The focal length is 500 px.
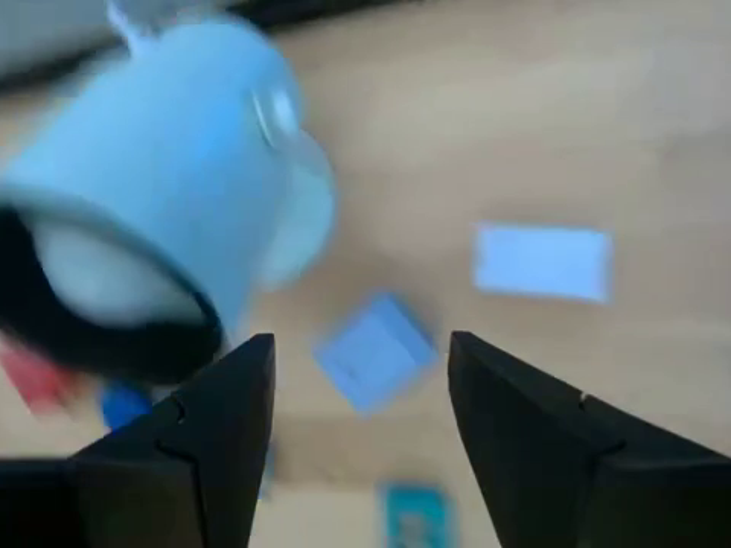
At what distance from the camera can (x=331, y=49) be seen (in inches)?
11.87

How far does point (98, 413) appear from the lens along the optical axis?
0.35m

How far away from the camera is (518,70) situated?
0.914ft

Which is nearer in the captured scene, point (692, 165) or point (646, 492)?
point (646, 492)

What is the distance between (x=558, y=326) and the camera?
27.7cm

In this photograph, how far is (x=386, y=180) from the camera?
0.30 metres

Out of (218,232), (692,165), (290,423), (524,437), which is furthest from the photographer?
(290,423)

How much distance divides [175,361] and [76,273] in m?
0.05

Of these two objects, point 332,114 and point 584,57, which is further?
point 332,114

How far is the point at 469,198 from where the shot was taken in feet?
0.94

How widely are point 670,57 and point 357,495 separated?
295 mm

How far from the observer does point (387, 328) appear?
270 mm

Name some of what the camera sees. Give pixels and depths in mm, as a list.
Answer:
- lavender block (367, 353): 273 mm

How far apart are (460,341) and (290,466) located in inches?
9.73

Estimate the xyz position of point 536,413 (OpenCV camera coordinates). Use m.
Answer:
(0.024, 0.020, 0.073)

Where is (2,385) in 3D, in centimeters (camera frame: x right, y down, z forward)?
(-29.0, 9.0, 36.8)

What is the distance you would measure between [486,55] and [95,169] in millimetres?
223

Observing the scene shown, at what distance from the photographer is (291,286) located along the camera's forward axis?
31.1cm
